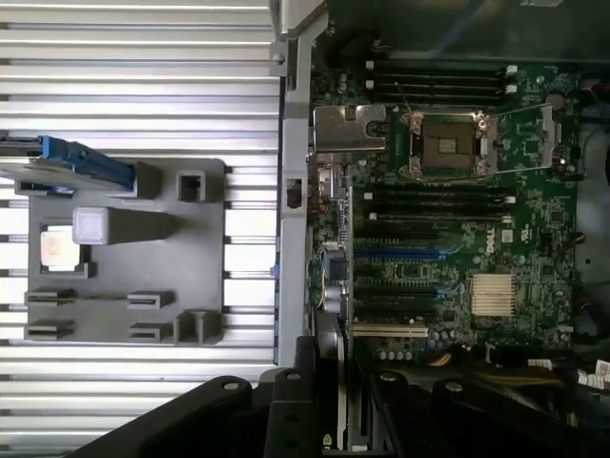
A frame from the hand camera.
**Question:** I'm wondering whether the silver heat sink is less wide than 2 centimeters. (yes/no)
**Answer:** no

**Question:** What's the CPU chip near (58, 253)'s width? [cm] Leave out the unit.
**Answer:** 4.3

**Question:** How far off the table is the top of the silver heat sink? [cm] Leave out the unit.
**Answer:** 2.3

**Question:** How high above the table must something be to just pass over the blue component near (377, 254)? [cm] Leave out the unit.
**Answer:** 2.2

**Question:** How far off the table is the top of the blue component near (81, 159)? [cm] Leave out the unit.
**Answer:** 16.8

